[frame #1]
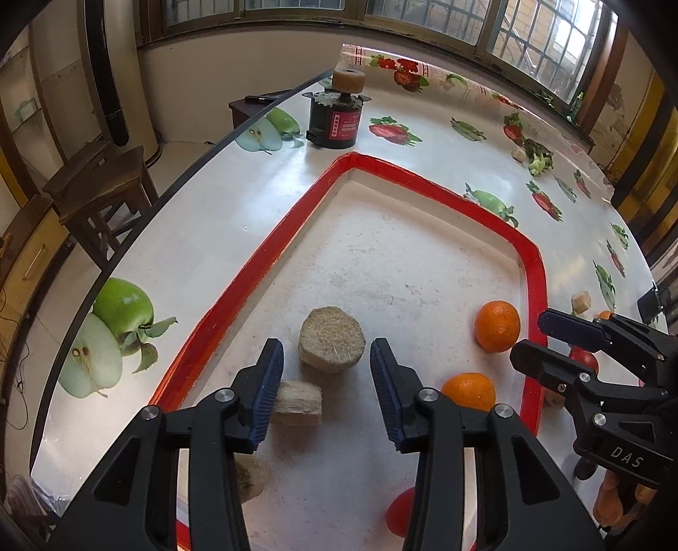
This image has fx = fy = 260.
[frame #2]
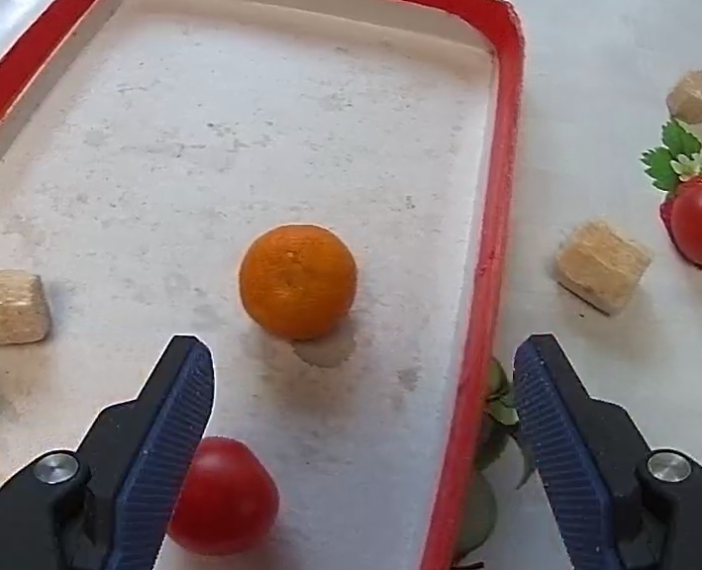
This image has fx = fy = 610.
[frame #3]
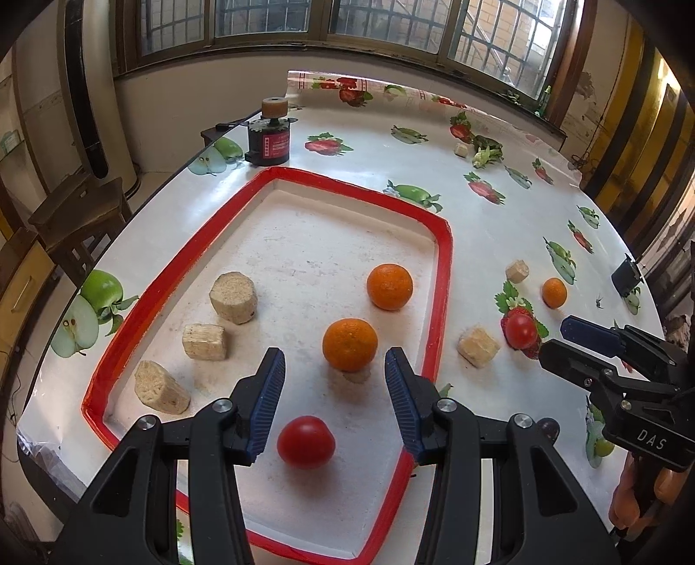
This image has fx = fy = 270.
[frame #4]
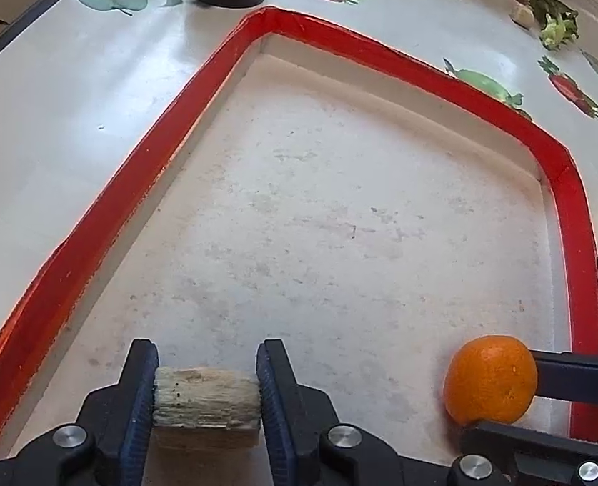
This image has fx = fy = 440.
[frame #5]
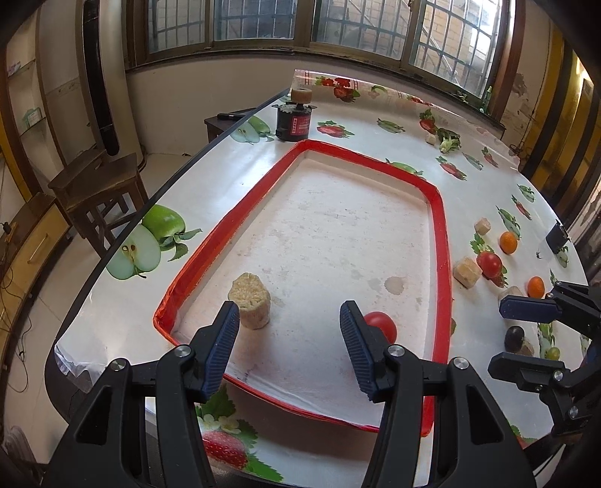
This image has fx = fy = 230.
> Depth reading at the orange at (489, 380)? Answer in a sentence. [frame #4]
Along the camera's viewing axis, the orange at (489, 380) is 13.2cm out.
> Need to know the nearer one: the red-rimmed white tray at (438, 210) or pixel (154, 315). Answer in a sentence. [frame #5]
Comparing the red-rimmed white tray at (438, 210) with pixel (154, 315), the nearer to the camera is pixel (154, 315).
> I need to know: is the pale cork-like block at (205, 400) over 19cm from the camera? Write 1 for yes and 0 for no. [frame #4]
0
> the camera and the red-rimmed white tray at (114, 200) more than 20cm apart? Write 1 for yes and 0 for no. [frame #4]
0
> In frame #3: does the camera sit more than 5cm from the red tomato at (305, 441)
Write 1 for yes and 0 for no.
1
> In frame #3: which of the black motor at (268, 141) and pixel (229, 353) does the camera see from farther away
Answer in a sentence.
Of the black motor at (268, 141) and pixel (229, 353), the one with the larger depth is the black motor at (268, 141).
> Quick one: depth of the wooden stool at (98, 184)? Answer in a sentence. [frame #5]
The range from the camera to the wooden stool at (98, 184) is 72.8cm.
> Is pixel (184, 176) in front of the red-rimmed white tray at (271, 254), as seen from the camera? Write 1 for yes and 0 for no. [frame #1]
0
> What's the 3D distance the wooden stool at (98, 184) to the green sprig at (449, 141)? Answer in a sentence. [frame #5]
Measured in 3D, the distance from the wooden stool at (98, 184) to the green sprig at (449, 141) is 127.3cm.
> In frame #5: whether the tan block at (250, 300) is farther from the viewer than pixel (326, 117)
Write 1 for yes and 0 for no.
0
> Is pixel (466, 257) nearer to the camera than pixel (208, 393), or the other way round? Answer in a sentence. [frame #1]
When pixel (208, 393) and pixel (466, 257) are compared by distance to the camera, the closer is pixel (208, 393).
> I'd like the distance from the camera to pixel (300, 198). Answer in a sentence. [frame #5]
In camera coordinates, pixel (300, 198) has a depth of 26.3cm.
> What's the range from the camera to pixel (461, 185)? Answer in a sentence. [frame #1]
Pixel (461, 185) appears at a camera distance of 26.5cm.
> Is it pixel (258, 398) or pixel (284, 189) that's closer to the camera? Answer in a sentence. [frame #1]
Of pixel (258, 398) and pixel (284, 189), the shallower in depth is pixel (258, 398).
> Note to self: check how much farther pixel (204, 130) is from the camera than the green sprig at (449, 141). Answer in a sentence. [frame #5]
The additional distance from the camera to pixel (204, 130), beyond the green sprig at (449, 141), is 107.3cm.
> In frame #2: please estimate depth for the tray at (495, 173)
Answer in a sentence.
Measured from the camera, the tray at (495, 173) is 21.6cm away.
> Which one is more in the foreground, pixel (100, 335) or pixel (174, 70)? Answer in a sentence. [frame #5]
Weighing pixel (100, 335) against pixel (174, 70) for camera distance, the nearer is pixel (100, 335).
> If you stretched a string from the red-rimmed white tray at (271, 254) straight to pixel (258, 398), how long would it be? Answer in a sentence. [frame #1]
The straight-line distance between the red-rimmed white tray at (271, 254) and pixel (258, 398) is 9.7cm.
